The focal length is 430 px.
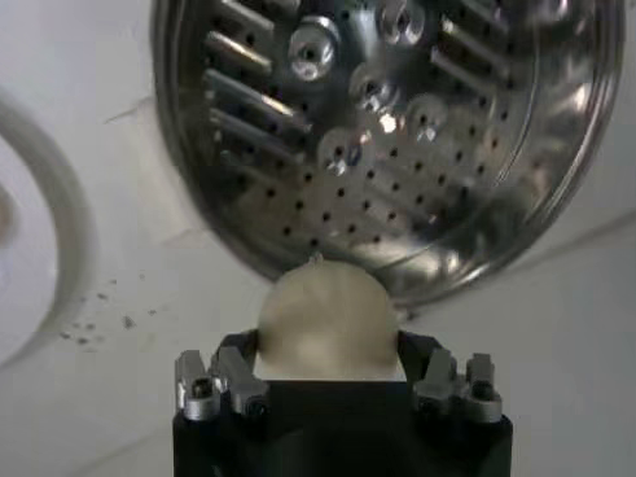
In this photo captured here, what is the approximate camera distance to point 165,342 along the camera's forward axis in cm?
49.9

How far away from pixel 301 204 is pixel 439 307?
0.305 metres

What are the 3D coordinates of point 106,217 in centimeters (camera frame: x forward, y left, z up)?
(44.4, 22.5, 2.3)

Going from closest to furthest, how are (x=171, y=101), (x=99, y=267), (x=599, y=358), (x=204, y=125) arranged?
(x=171, y=101) < (x=204, y=125) < (x=99, y=267) < (x=599, y=358)

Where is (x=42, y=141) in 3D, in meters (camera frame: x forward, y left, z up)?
(0.410, 0.273, 0.095)

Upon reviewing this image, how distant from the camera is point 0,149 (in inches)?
15.26

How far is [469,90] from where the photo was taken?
1.104ft

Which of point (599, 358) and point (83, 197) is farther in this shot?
point (599, 358)

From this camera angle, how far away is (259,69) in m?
0.301

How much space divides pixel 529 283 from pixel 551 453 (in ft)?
1.068

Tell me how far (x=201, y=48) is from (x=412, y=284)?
223 millimetres

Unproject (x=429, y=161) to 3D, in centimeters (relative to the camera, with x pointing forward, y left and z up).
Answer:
(34.7, -9.0, 6.3)

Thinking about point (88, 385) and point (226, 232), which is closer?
point (226, 232)

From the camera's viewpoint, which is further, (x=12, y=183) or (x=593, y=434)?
(x=593, y=434)

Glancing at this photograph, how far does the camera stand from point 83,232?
444mm

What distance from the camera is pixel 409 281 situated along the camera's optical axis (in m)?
0.318

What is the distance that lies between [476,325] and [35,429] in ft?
1.887

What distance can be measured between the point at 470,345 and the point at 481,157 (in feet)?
1.097

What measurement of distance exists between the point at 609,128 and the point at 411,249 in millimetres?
380

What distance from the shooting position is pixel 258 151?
31.8 cm

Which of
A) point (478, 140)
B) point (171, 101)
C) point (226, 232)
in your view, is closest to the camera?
point (171, 101)

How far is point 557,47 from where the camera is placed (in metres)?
0.318

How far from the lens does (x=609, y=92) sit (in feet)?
0.943
